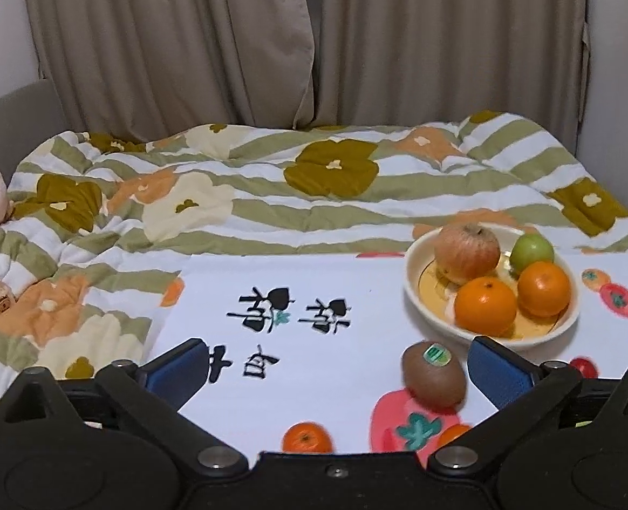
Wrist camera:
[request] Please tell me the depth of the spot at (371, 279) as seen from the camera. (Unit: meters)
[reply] 0.46 m.
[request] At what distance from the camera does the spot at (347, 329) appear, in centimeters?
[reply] 40 cm.
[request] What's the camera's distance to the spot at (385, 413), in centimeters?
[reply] 32 cm.
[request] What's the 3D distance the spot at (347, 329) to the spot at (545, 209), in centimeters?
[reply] 68 cm.
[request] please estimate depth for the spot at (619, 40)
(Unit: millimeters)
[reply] 894 mm.
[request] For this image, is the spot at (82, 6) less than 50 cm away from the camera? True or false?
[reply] False.
